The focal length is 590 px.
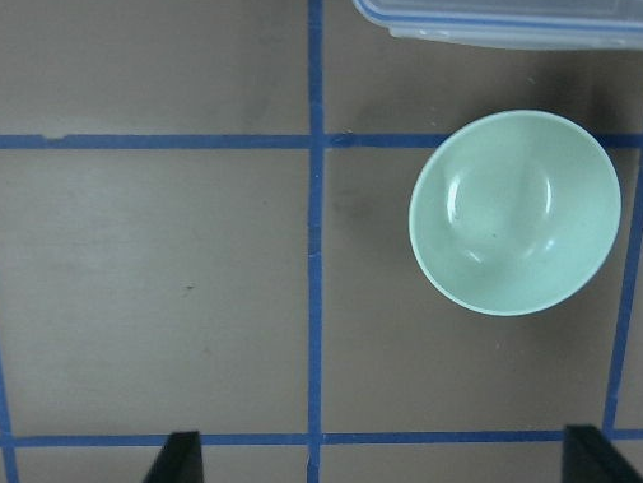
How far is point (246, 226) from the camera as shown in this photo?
1.416 feet

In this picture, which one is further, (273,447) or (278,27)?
(273,447)

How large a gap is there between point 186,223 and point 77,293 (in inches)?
3.96

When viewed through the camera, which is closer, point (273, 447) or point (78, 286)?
point (78, 286)

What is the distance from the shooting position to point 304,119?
410 millimetres

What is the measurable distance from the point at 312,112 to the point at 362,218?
84 mm

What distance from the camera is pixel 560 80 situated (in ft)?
1.317

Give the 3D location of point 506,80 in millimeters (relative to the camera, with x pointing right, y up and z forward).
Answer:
(128, 112, 402)

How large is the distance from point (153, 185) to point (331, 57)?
15.5 cm

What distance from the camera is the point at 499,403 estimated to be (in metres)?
0.471

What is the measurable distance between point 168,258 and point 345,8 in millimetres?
217

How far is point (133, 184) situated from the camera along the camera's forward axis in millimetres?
423

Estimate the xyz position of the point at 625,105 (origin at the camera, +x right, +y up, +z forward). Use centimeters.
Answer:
(21.5, 9.6, 40.5)

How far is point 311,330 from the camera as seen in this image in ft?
1.490

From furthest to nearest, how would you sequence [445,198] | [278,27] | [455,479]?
1. [455,479]
2. [445,198]
3. [278,27]

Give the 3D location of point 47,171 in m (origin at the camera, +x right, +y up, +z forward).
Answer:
(-0.193, 0.050, 0.421)

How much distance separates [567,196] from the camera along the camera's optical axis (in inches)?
15.94

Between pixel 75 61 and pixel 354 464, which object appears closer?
pixel 75 61

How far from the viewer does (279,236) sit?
434 millimetres

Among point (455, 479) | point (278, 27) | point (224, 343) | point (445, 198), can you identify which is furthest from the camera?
point (455, 479)

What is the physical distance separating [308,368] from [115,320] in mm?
152

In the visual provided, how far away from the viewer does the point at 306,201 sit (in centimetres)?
42.6

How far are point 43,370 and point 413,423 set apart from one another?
0.960 ft
